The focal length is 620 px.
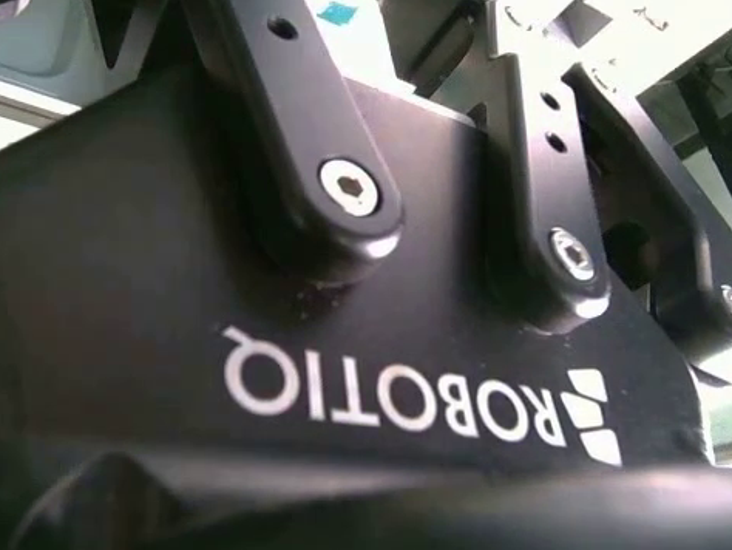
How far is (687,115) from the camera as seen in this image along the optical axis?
5.940ft

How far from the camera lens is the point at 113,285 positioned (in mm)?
63

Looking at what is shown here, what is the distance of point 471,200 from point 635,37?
38.1cm

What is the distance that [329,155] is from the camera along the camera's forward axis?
0.249ft

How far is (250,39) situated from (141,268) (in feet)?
0.117

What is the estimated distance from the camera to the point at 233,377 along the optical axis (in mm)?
65

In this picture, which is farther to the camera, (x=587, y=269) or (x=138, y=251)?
(x=587, y=269)

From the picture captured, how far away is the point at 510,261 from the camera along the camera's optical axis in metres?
0.088

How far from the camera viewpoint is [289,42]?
3.35 inches

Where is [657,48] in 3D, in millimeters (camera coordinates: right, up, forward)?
(197, 154, 418)

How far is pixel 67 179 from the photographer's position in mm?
67

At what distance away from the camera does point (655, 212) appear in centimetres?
12.7

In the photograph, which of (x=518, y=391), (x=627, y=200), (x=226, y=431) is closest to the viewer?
(x=226, y=431)

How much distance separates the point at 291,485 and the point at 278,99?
0.046m

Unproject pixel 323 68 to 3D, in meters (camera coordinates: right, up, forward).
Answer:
(-0.006, 0.029, 0.086)

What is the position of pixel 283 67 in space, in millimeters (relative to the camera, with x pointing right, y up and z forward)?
(-11, 28, 81)

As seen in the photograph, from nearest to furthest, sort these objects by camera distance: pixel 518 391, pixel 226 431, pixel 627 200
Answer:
pixel 226 431, pixel 518 391, pixel 627 200

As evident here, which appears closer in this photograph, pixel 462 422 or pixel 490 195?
pixel 462 422

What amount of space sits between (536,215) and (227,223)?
0.045m

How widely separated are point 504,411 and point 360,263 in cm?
2.7

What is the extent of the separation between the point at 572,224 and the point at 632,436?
0.031 metres

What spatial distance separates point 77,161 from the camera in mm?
69

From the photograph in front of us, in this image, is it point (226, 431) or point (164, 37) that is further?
point (164, 37)
